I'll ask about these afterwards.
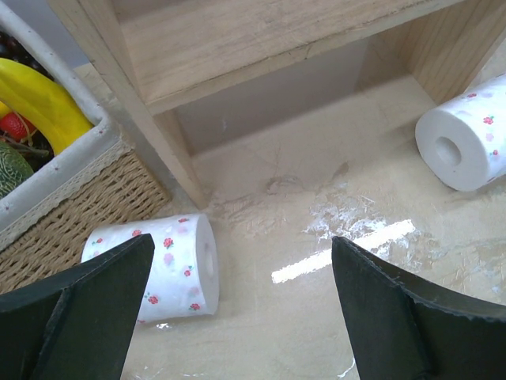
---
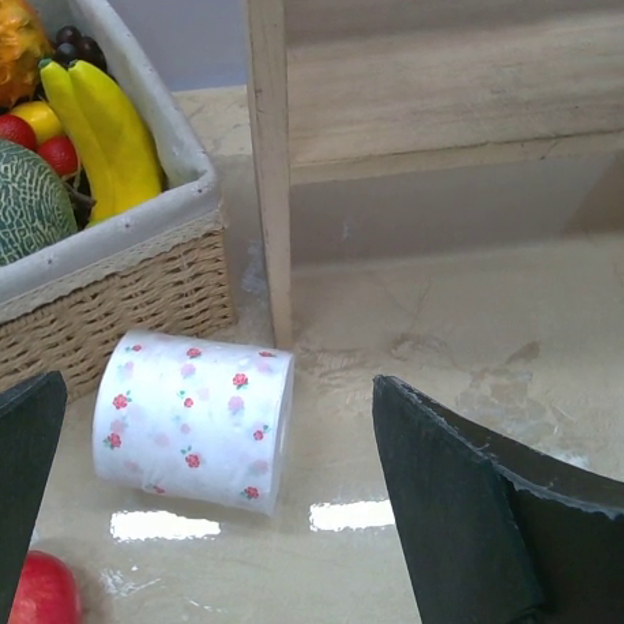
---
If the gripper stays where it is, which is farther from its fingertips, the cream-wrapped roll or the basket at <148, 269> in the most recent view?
basket

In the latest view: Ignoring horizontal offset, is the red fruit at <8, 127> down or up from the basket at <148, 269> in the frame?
up

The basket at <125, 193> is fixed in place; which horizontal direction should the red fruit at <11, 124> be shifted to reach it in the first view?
right

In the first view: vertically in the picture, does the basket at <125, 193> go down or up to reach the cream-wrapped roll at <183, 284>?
down

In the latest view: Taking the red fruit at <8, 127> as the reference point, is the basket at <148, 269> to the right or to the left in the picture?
right

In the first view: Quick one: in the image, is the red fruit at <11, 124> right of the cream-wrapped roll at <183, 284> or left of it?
left

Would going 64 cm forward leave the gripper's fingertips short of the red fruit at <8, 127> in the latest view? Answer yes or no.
No

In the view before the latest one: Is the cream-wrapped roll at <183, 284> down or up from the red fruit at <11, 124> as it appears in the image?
down

